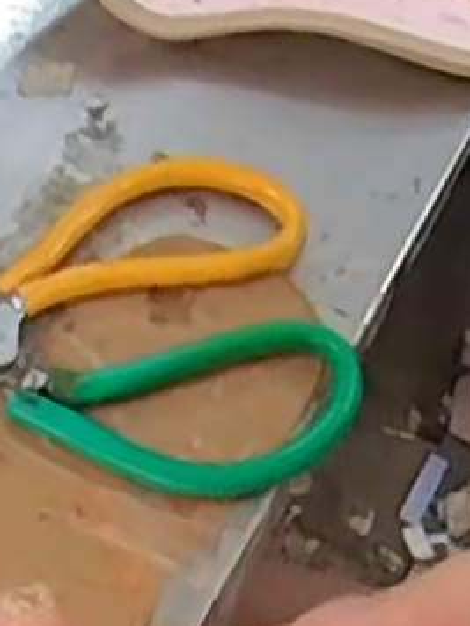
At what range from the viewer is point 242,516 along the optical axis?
0.37m

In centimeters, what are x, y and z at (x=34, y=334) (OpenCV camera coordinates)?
(-6.3, 0.7, 39.5)

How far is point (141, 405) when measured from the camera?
0.39 metres

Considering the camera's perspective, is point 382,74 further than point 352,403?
Yes

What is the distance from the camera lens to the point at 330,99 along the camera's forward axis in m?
0.47

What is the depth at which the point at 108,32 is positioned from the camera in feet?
1.54

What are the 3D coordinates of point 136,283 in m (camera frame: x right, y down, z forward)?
(-0.032, -0.009, 0.404)

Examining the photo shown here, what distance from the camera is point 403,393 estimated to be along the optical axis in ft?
3.95

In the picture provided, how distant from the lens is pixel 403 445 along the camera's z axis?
1.18 meters

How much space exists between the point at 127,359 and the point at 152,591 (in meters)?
0.07

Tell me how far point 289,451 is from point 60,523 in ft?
0.23

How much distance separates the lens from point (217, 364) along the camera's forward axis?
0.39 meters

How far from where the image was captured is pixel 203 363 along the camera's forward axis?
392mm

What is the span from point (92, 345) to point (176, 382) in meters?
0.03

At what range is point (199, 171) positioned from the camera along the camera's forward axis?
42.4 cm

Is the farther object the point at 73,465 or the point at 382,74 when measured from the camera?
the point at 382,74

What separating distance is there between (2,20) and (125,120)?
6.8 cm

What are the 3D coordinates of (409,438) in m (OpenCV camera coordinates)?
(0.159, 0.113, 1.181)

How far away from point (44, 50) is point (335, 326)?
156mm

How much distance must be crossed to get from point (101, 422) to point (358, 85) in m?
0.17
